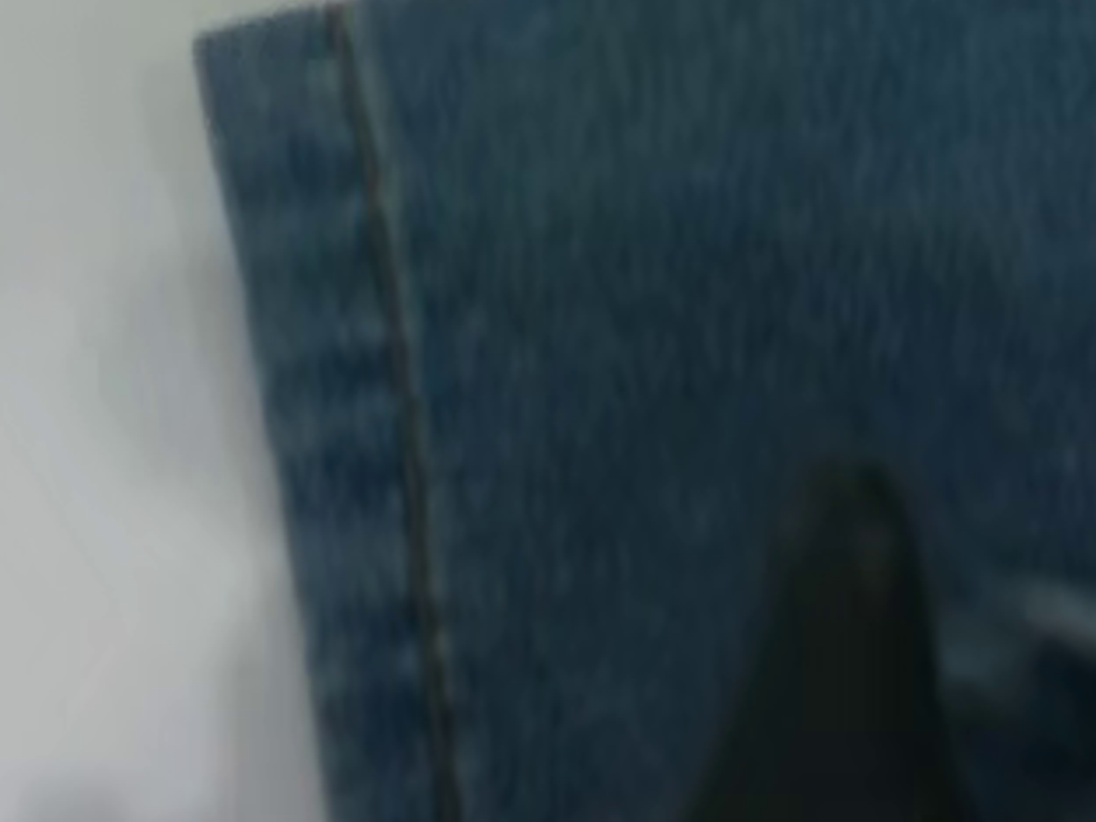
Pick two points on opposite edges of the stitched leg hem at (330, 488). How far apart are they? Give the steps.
Physical span ≈ 1.5 cm
Endpoints: (282, 496), (417, 474)
Apparent span = √((417 − 282)² + (496 − 474)²) = 137 px
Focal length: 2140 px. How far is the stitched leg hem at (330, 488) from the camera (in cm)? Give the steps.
Distance = focal length × physical span / apparent span = 2140 × 1.5 / 137 = 23.4 cm
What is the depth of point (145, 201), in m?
0.238
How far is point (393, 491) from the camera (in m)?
0.229
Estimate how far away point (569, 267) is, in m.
0.229
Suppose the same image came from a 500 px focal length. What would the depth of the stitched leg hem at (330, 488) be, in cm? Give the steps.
Distance = focal length × physical span / apparent span = 500 × 1.5 / 137 = 5.5 cm
